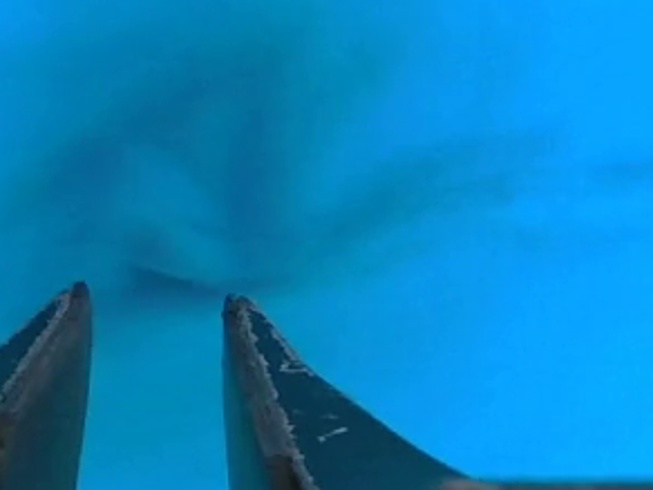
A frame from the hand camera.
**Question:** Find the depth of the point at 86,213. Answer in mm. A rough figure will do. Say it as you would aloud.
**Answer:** One hundred sixty-four millimetres

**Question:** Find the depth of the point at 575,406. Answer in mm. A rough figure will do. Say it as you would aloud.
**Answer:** Two hundred twenty-six millimetres

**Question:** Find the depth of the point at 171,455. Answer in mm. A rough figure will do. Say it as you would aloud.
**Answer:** One hundred ninety-one millimetres

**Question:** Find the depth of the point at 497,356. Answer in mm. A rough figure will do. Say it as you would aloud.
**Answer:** Two hundred eleven millimetres

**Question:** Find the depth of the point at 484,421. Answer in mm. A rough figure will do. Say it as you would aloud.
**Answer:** Two hundred eighteen millimetres

